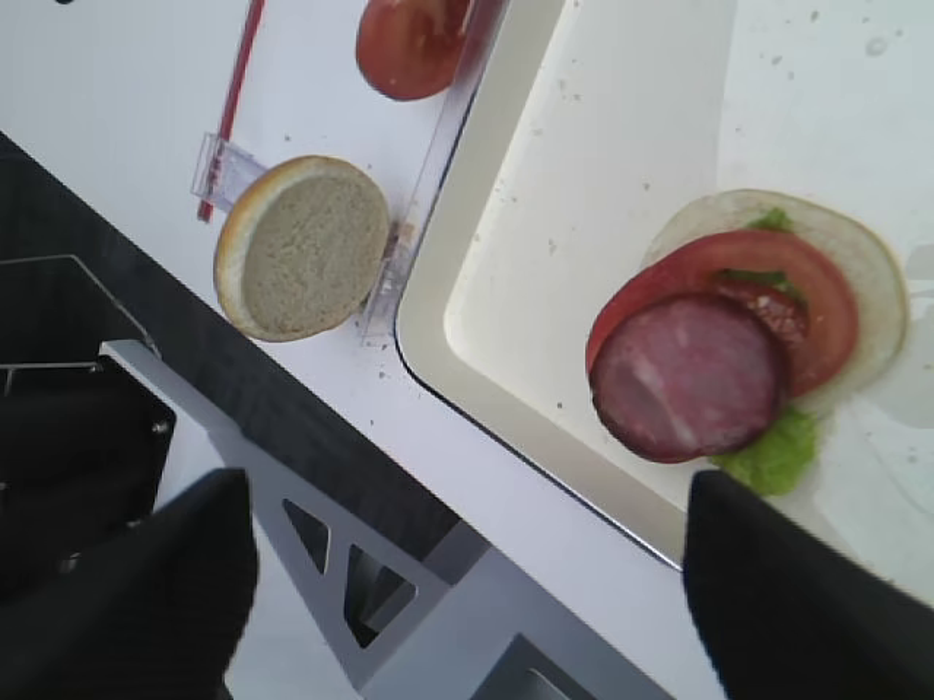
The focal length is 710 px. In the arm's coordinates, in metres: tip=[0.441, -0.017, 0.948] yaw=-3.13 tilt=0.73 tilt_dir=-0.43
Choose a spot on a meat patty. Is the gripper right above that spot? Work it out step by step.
Meat patty: pixel (686, 376)
Where the gripper would land: (729, 409)
Offset right in the picture ~ -0.013 m
Offset up in the picture ~ 0.008 m
Picture right, in the arm's axes = (cos(yaw), sin(yaw)) = (cos(-3.13), sin(-3.13)) = (-1.000, -0.012)
Picture up, in the arm's axes = (-sin(yaw), cos(yaw)) = (0.012, -1.000)
Move = offset right * picture right + offset up * picture up = -0.013 * (-1.000, -0.012) + 0.008 * (0.012, -1.000) = (0.013, -0.008) m
Target = tip + move = (0.441, -0.017) + (0.013, -0.008) = (0.454, -0.025) m
Length of the move = sqrt(0.013**2 + (-0.008)**2) = 0.015 m
Lined up (within 0.02 m)? 0.015 < 0.02, so yes
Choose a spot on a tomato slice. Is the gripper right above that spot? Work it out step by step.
Tomato slice: pixel (796, 299)
Where the gripper would land: (729, 409)
Offset right in the picture ~ 0.013 m
Offset up in the picture ~ 0.034 m
Picture right, in the arm's axes = (cos(yaw), sin(yaw)) = (cos(-3.13), sin(-3.13)) = (-1.000, -0.012)
Picture up, in the arm's axes = (-sin(yaw), cos(yaw)) = (0.012, -1.000)
Move = offset right * picture right + offset up * picture up = 0.013 * (-1.000, -0.012) + 0.034 * (0.012, -1.000) = (-0.013, -0.034) m
Target = tip + move = (0.441, -0.017) + (-0.013, -0.034) = (0.428, -0.051) m
Length of the move = sqrt((-0.013)**2 + (-0.034)**2) = 0.036 m
Lined up (within 0.02 m)? 0.036 >= 0.02, so no
